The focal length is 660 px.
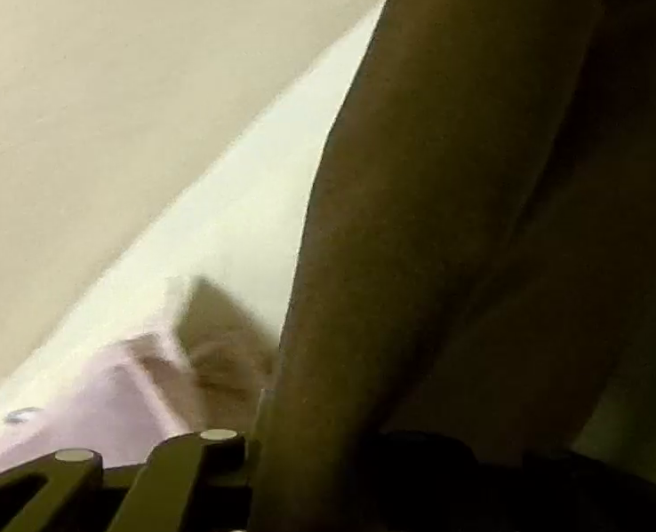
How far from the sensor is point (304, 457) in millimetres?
97

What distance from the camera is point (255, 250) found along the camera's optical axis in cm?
75.4

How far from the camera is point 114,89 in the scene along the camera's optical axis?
2.694 feet

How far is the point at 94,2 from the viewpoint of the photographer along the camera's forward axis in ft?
2.400

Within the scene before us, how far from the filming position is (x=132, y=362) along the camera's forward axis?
26.43 inches

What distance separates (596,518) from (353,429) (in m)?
0.038

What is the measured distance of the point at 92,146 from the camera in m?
0.882

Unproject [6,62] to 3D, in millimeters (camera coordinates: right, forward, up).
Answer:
(-419, 774, 267)

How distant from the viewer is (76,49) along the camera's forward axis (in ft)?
2.545

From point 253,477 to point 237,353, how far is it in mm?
712

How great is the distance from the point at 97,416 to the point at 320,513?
651 mm

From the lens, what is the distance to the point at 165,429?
2.146 ft

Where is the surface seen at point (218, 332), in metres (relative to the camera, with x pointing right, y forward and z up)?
(-0.134, 0.809, -0.081)

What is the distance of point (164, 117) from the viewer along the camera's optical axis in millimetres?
856

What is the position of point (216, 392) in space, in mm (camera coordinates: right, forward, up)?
(-133, 784, -151)

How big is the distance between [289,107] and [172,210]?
0.230 metres
